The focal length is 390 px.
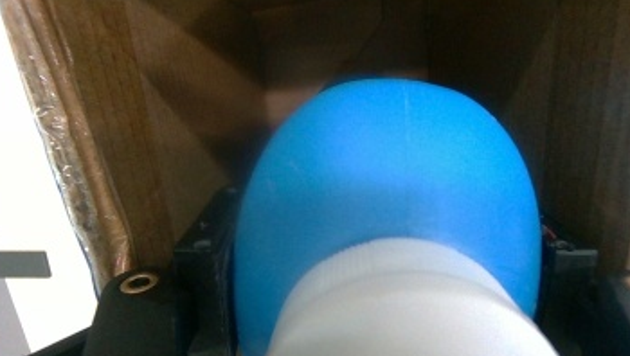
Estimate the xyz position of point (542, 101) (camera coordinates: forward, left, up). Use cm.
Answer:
(8.4, -5.0, 1.7)

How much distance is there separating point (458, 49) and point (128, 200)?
13.6 centimetres

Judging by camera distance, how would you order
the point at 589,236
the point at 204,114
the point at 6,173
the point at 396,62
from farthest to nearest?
the point at 6,173 → the point at 396,62 → the point at 204,114 → the point at 589,236

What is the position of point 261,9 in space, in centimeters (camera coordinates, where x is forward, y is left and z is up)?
(20.9, 2.8, 8.9)

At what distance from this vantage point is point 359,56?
0.714 ft

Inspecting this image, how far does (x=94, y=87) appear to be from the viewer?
7.1cm

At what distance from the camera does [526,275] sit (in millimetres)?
71

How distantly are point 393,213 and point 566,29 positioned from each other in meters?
0.055

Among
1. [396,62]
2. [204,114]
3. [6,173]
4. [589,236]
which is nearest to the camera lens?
[589,236]

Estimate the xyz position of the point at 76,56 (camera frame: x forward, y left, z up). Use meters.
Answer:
(0.067, 0.040, 0.021)

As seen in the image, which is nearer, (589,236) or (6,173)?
(589,236)

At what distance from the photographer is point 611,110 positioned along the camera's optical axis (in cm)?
6.7

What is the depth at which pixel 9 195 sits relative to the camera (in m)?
0.271

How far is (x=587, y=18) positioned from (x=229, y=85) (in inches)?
4.63

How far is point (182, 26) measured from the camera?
0.114 meters

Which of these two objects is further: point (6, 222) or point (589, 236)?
point (6, 222)

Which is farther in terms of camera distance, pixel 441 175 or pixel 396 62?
pixel 396 62

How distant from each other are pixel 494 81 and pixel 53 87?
0.114 m

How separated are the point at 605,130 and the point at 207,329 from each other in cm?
8.2

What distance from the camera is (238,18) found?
0.179 meters

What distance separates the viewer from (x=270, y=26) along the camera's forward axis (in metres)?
0.217

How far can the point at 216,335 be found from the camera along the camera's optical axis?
0.074 meters
